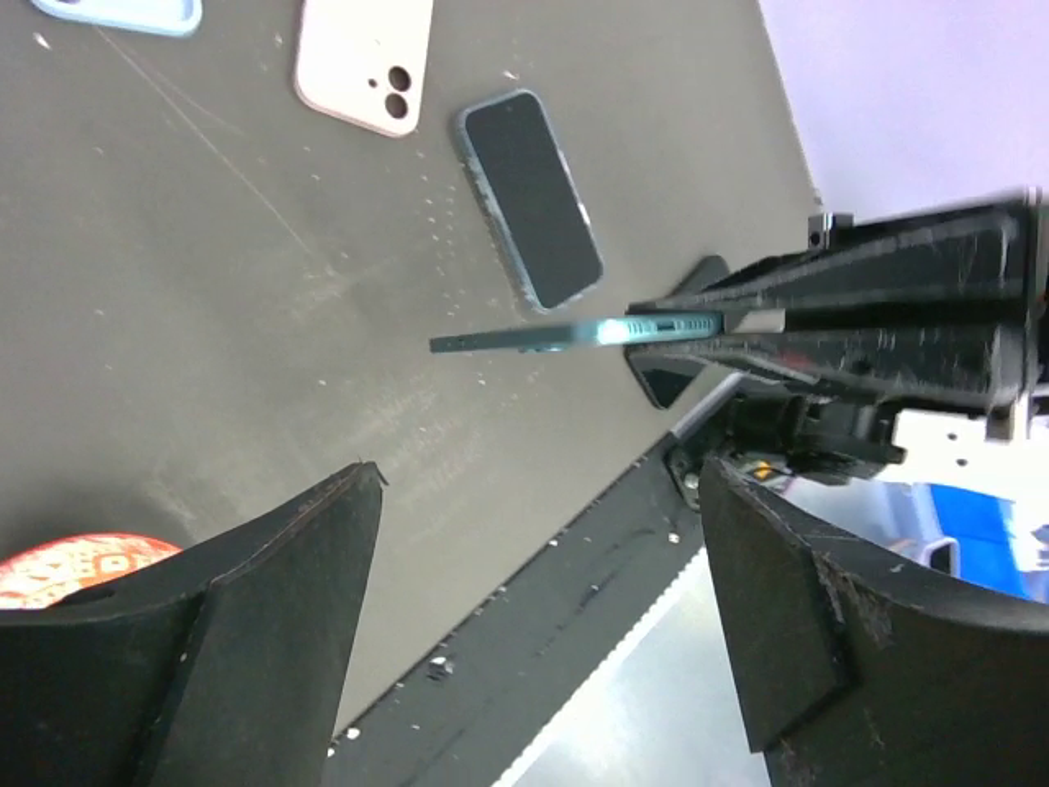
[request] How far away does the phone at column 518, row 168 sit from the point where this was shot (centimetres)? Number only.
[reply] 45.0
